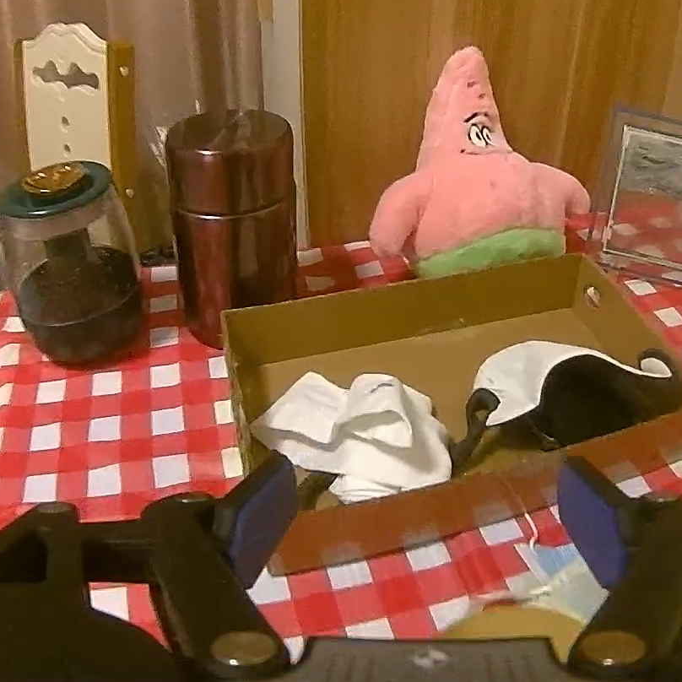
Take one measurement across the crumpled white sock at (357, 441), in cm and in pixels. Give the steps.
Physical span ≈ 7.8 cm
Edges: (334, 474), (401, 382)
Span in pixels = √((401 - 334)² + (474 - 382)²) = 114 px
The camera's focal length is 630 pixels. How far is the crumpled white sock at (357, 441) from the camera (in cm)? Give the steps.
Depth = focal length × physical span / span in pixels = 630 × 7.8 / 114 = 43.1 cm
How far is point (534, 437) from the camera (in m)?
0.470
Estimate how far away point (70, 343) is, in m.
0.477
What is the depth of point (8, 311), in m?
0.552
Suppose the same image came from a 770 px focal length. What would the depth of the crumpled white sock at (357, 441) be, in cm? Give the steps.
Depth = focal length × physical span / span in pixels = 770 × 7.8 / 114 = 52.7 cm
